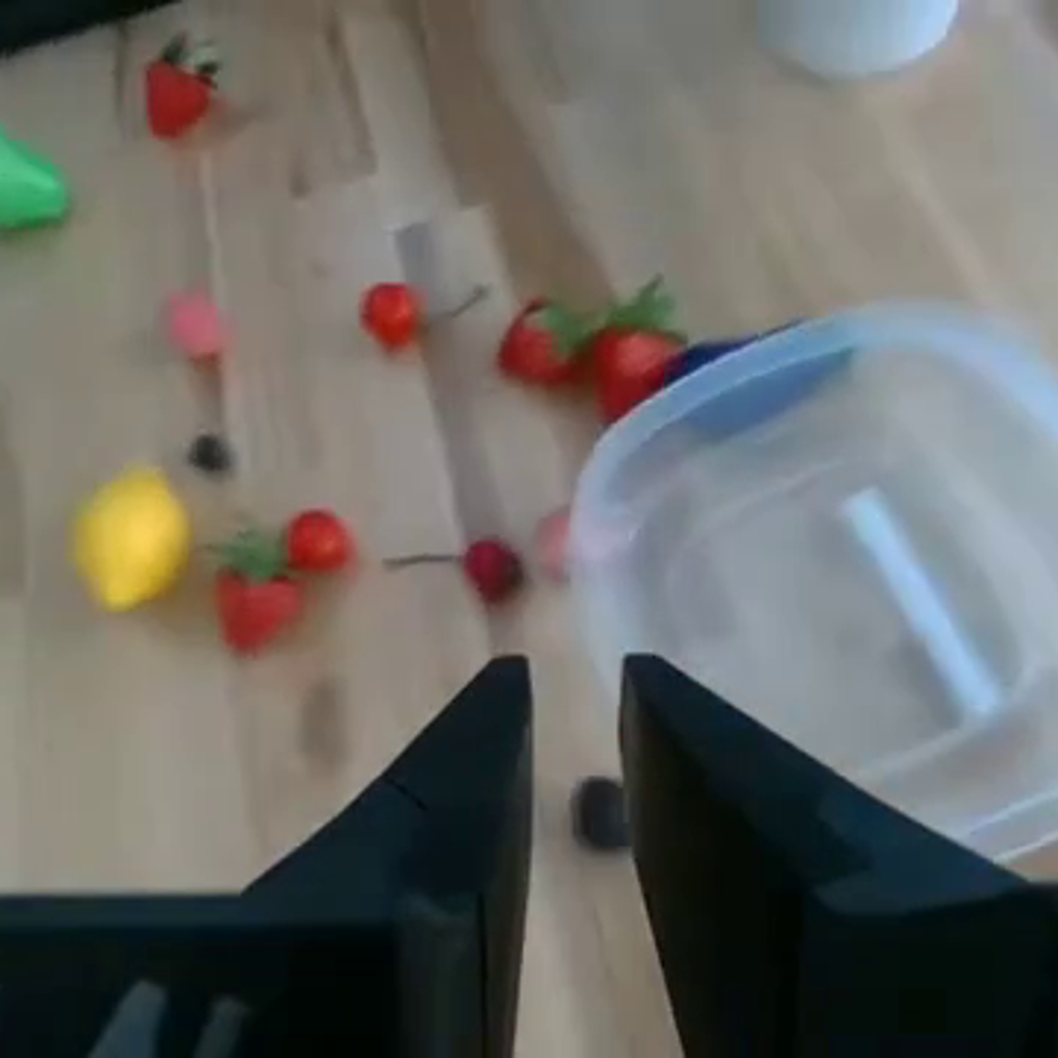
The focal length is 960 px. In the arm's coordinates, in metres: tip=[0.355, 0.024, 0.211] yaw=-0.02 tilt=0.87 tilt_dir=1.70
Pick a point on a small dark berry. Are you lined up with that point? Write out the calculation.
Small dark berry: at (603, 833)
Where the gripper would land if it went straight down: (654, 920)
Gap right in the picture ≈ -0.012 m
Gap up in the picture ≈ 0.025 m
Picture right, in the arm's axes = (cos(yaw), sin(yaw)) = (cos(-0.02), sin(-0.02)) = (1.000, -0.020)
Picture up, in the arm's axes = (-sin(yaw), cos(yaw)) = (0.020, 1.000)
Move = gap right × picture right + gap up × picture up = -0.012 × (1.000, -0.020) + 0.025 × (0.020, 1.000) = (-0.011, 0.025) m
New position = tip + move = (0.355, 0.024) + (-0.011, 0.025) = (0.344, 0.049) m
Length of the move = √((-0.011)² + 0.025²) = 0.027 m
Lined up (within 0.02 m)? 0.027 ≥ 0.02, so no
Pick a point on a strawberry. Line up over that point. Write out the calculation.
Strawberry: at (257, 592)
Where the gripper would land if it went straight down: (654, 920)
Gap right in the picture ≈ -0.132 m
Gap up in the picture ≈ 0.110 m
Picture right, in the arm's axes = (cos(yaw), sin(yaw)) = (cos(-0.02), sin(-0.02)) = (1.000, -0.020)
Picture up, in the arm's axes = (-sin(yaw), cos(yaw)) = (0.020, 1.000)
Move = gap right × picture right + gap up × picture up = -0.132 × (1.000, -0.020) + 0.110 × (0.020, 1.000) = (-0.130, 0.113) m
New position = tip + move = (0.355, 0.024) + (-0.130, 0.113) = (0.225, 0.137) m
Length of the move = √((-0.130)² + 0.113²) = 0.172 m
Lined up already (within 0.02 m)? 0.172 ≥ 0.02, so no
